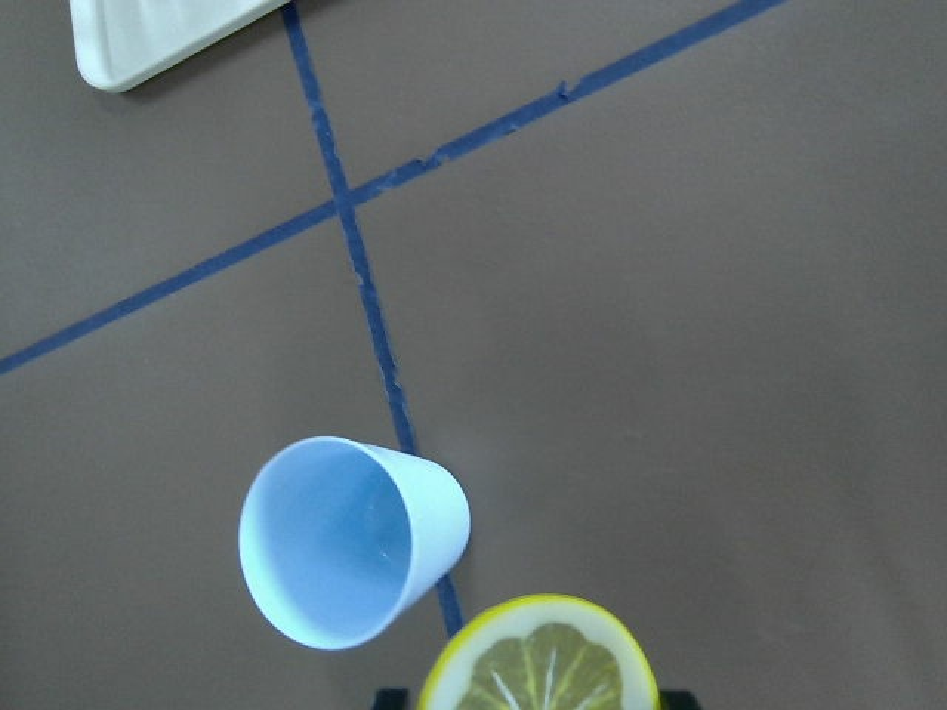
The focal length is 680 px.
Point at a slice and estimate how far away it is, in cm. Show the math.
Position in the image: (540, 651)
Opposite edges: (443, 652), (641, 652)
Apparent size = 641 − 443 = 198 px
True size ≈ 4.3 cm
Depth = focal length × true size ÷ apparent size = 680 × 4.3 ÷ 198 = 14.8 cm
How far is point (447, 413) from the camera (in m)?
0.336
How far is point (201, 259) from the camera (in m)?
0.401
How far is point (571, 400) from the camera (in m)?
0.316
